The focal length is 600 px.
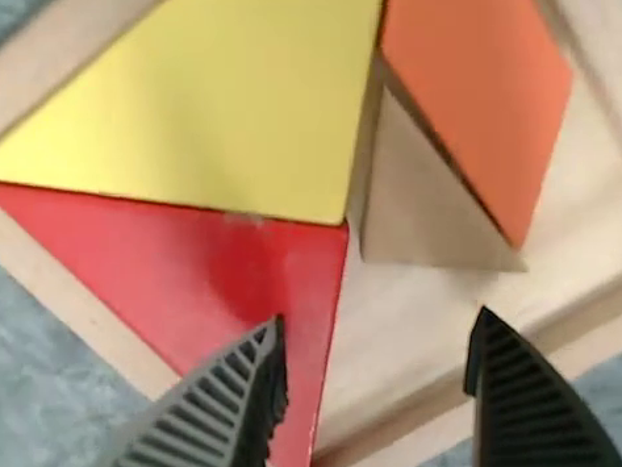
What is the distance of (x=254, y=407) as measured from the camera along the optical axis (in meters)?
0.10

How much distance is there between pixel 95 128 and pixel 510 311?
8.8cm

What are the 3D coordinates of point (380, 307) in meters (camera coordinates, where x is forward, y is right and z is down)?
(0.125, 0.015, 0.015)

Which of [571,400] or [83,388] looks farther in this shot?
[83,388]

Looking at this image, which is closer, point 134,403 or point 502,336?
point 502,336

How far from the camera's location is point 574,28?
93 mm

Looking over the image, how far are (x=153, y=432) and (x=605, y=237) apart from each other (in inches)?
3.46

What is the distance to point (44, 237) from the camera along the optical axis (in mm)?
117

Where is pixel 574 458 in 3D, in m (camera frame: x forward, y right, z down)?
(0.083, 0.037, 0.032)

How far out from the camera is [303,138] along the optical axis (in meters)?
0.10

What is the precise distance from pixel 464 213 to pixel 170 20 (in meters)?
0.06

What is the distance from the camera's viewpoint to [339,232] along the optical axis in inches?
4.40

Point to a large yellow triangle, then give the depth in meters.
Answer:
[234,88], 0.102 meters

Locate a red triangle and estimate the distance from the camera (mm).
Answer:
(208, 284), 120 mm

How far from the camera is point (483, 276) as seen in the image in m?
0.12

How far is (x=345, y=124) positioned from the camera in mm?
103

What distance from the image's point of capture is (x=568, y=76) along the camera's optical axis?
9.9cm

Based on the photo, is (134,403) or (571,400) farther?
(134,403)

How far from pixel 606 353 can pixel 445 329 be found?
0.03 m
